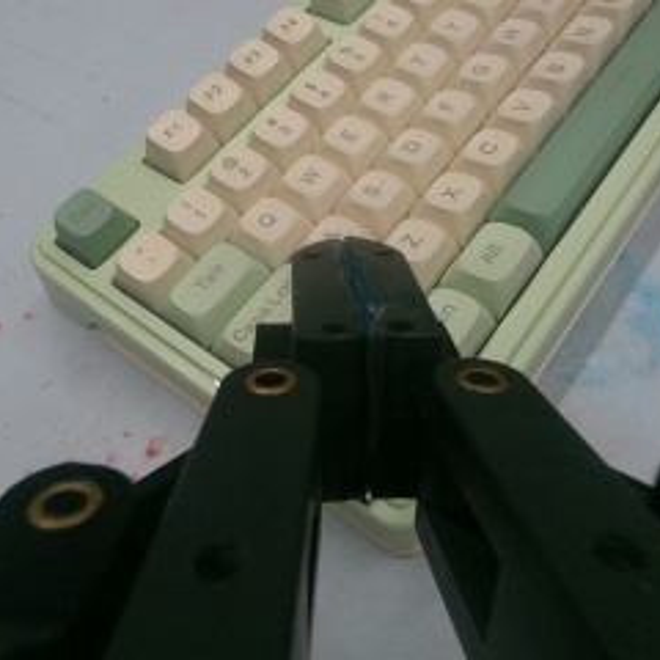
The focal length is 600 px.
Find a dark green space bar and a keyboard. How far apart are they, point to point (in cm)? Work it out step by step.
Dark green space bar: at (548, 196), depth ≈ 15.4 cm
Keyboard: at (466, 130), depth ≈ 17.2 cm
Offset in the image plane ≈ 2.9 cm
Depth offset = 17.2 - 15.4 = 1.8 cm
Straight-line distance = sqrt(offset in the image plane^2 + depth offset^2) = sqrt(2.9^2 + 1.8^2) = 3.4 cm
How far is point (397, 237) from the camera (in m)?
0.154
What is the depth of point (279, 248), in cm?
16.1
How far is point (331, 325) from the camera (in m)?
0.093
